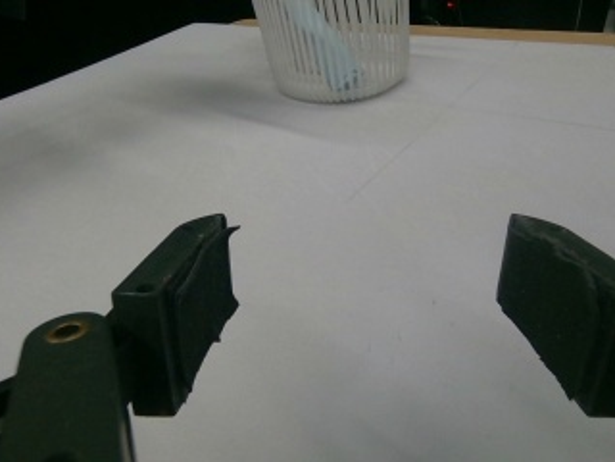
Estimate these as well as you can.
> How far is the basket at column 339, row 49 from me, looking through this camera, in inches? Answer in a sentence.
Looking through the camera, the basket at column 339, row 49 is about 12.1in away.
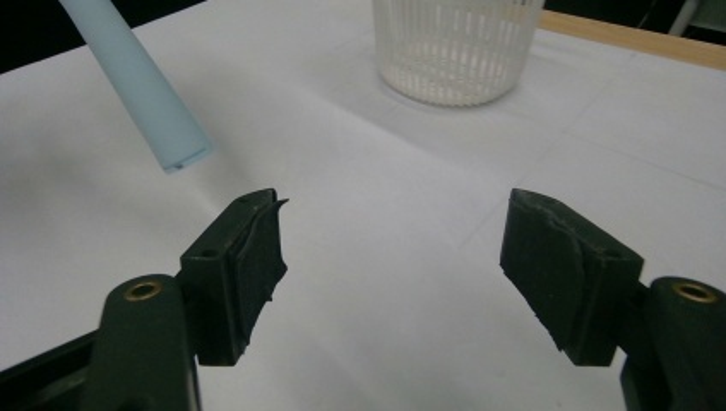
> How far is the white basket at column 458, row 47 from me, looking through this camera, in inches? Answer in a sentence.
Looking through the camera, the white basket at column 458, row 47 is about 10.1in away.
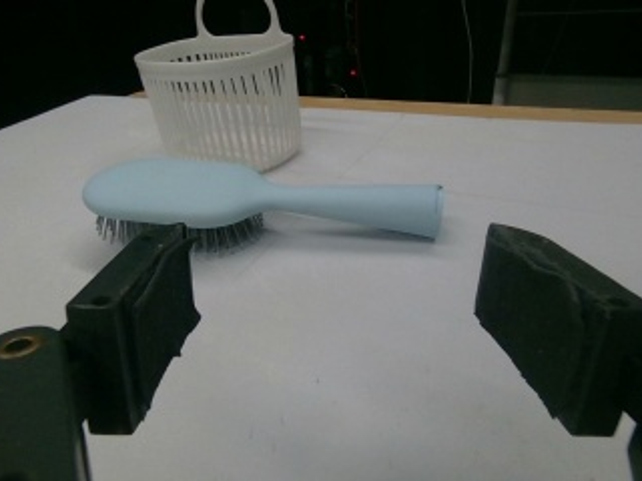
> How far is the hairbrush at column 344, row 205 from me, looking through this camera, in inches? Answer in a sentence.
Looking through the camera, the hairbrush at column 344, row 205 is about 9.8in away.
